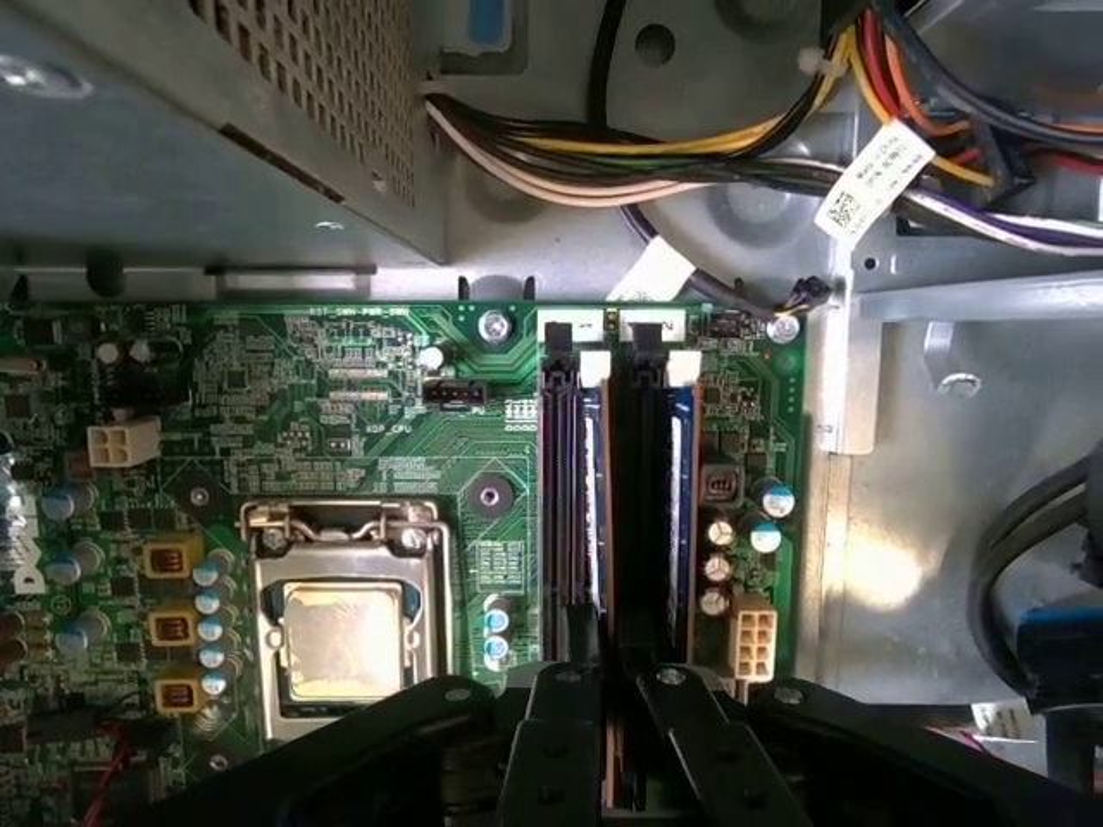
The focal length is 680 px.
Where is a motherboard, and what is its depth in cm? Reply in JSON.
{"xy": [278, 517], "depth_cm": 17.2}
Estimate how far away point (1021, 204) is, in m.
0.162
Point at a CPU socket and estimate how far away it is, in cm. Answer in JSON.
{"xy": [350, 572], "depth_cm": 17.3}
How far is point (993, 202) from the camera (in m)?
0.153
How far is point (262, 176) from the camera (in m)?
0.068
